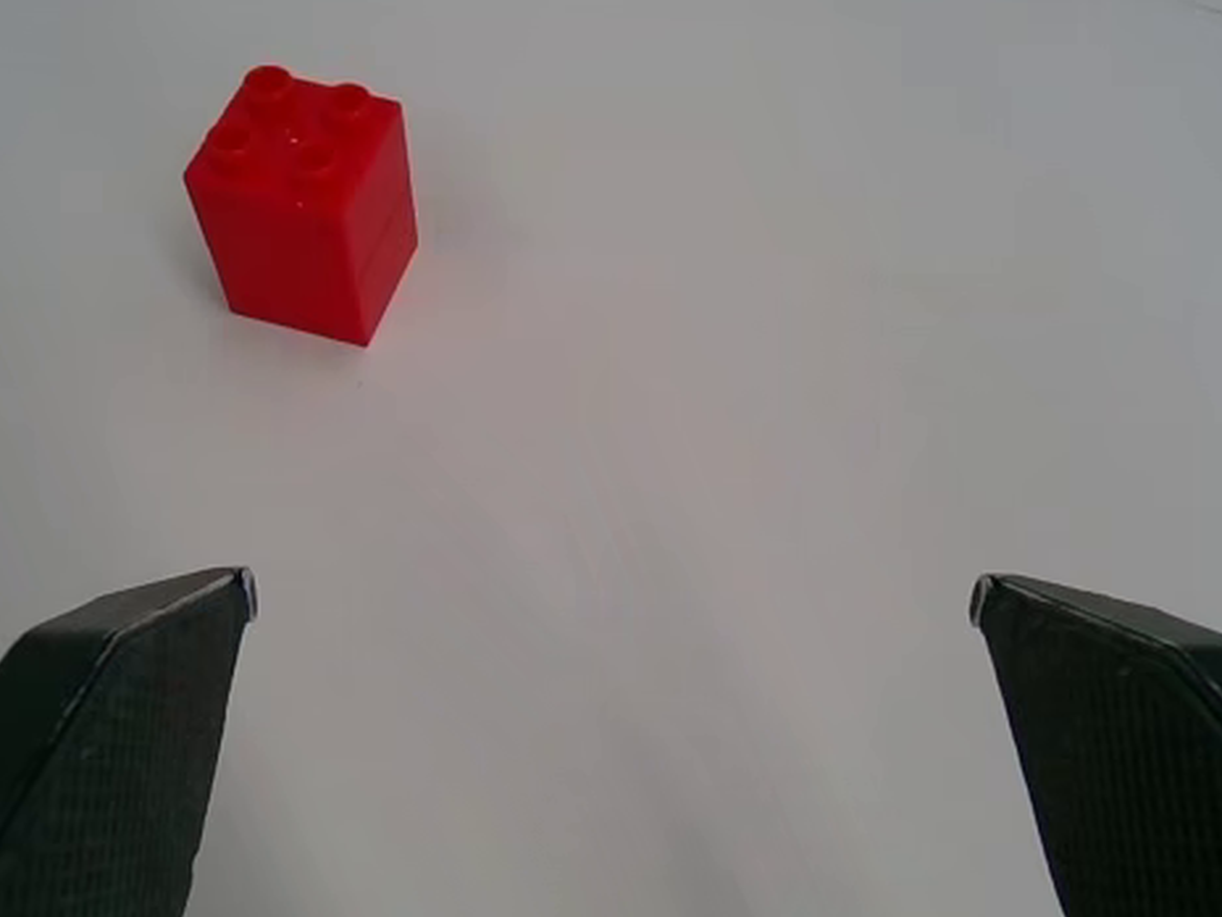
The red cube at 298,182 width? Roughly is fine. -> 47 mm or so.
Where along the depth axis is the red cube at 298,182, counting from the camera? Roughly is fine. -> Its depth is about 184 mm.
